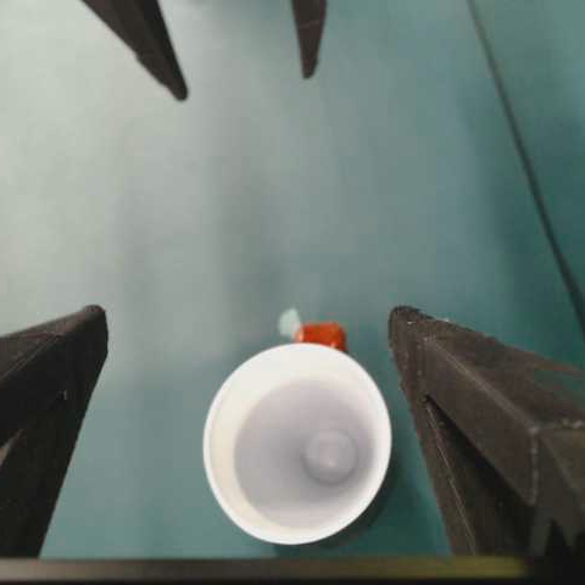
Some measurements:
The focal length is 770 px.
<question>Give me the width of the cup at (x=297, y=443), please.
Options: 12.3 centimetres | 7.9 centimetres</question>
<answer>7.9 centimetres</answer>
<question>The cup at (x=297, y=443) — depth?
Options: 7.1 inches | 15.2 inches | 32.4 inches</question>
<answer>15.2 inches</answer>
